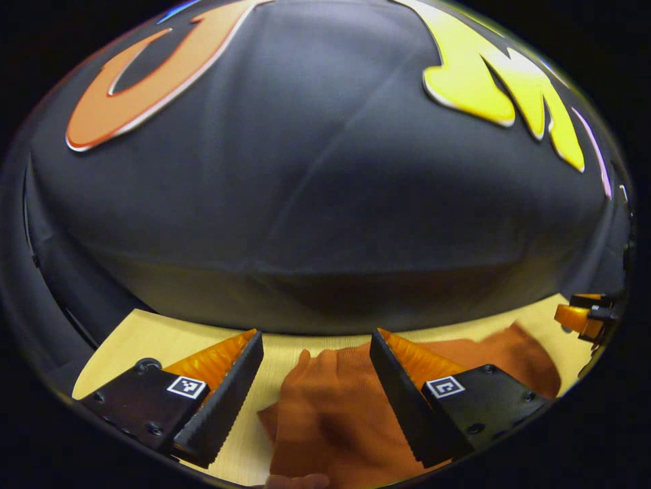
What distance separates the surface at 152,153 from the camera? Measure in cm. Around 13.6 centimetres.
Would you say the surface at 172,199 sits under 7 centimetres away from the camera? No.
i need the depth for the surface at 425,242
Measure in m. Around 0.170 metres.
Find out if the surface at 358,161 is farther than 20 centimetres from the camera No.
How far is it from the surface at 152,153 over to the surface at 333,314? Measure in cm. Around 26.9 centimetres.
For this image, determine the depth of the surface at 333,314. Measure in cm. Around 23.2 centimetres.
